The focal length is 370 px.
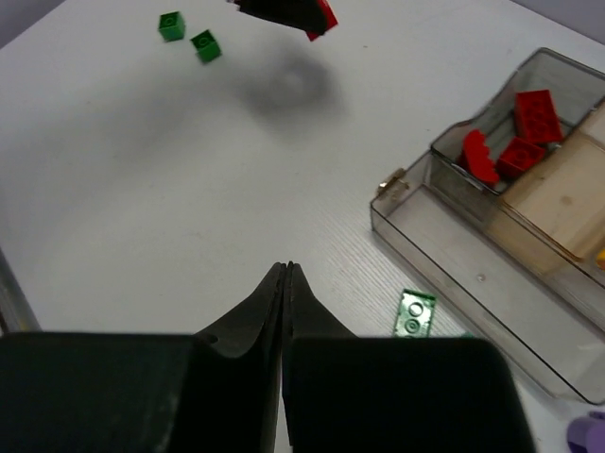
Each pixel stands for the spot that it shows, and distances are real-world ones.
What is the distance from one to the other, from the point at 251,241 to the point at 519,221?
0.264m

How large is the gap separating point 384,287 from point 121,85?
0.480m

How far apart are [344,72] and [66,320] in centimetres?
45.5

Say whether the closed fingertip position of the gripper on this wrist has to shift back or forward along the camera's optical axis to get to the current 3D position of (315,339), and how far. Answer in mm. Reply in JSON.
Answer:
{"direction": "back", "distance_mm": 116}

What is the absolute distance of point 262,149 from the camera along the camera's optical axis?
1.504ft

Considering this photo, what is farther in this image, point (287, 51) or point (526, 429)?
point (287, 51)

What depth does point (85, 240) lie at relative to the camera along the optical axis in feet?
1.514

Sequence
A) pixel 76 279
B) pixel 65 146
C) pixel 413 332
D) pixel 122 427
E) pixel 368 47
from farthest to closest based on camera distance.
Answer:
pixel 65 146 → pixel 368 47 → pixel 76 279 → pixel 413 332 → pixel 122 427

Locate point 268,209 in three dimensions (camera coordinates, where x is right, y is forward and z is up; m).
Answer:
(-0.039, 0.427, 0.025)

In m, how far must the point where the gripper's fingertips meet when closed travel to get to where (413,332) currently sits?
0.238

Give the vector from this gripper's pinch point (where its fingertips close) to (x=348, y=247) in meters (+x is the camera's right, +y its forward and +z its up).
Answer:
(0.054, 0.244, 0.000)

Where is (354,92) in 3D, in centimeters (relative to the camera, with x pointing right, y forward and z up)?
(6.4, 46.3, 17.6)

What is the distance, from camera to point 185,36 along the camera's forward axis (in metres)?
0.557

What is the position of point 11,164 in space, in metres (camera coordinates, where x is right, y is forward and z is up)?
(-0.425, 0.534, 0.098)

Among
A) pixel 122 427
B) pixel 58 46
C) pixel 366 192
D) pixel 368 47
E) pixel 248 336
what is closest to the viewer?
pixel 122 427

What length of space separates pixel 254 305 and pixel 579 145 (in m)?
0.429

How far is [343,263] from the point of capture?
0.388 m

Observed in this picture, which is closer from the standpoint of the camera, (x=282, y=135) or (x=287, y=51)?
(x=282, y=135)

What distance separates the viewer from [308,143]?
44.8 centimetres

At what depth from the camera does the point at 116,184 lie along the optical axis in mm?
483

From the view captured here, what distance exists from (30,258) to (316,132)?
39.6cm

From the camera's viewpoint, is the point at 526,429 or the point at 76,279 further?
the point at 76,279

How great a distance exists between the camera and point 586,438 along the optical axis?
10.89 inches

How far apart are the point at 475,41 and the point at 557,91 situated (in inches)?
5.07

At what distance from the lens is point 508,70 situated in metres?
0.432

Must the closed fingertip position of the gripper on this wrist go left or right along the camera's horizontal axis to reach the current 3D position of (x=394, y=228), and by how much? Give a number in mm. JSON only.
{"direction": "right", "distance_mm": 90}

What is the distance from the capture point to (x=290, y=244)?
1.336 ft
